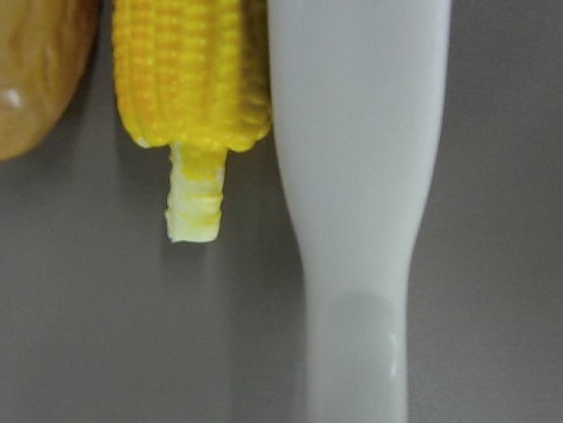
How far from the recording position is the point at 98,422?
0.222 meters

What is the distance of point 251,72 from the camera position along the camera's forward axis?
0.472ft

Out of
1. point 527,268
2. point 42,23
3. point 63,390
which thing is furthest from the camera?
point 63,390

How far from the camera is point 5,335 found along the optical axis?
21.4 centimetres

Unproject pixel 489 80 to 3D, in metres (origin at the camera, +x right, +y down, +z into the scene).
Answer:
(0.071, -0.044, 0.185)

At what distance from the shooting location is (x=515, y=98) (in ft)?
0.612

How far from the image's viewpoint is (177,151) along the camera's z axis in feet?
0.526

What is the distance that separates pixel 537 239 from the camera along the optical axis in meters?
0.198

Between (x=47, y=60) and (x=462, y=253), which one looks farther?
(x=462, y=253)

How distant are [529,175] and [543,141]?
1.2cm

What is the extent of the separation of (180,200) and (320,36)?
0.072m

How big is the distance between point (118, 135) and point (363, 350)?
0.118m

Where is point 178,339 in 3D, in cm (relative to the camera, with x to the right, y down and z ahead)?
(-4.0, 4.9, 21.3)

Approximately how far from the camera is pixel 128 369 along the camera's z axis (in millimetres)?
217

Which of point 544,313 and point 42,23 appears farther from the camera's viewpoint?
point 544,313

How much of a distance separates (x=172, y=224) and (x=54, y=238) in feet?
0.195

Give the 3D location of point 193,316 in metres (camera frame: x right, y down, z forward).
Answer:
(-0.033, 0.040, 0.211)

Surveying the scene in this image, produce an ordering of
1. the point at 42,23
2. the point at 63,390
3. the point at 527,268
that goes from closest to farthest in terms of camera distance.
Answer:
the point at 42,23, the point at 527,268, the point at 63,390

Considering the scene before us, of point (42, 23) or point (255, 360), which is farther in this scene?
point (255, 360)

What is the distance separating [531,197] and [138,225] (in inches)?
5.58

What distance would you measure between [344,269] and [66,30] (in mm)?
98

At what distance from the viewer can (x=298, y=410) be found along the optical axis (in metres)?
0.218

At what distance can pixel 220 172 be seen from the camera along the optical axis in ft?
0.545
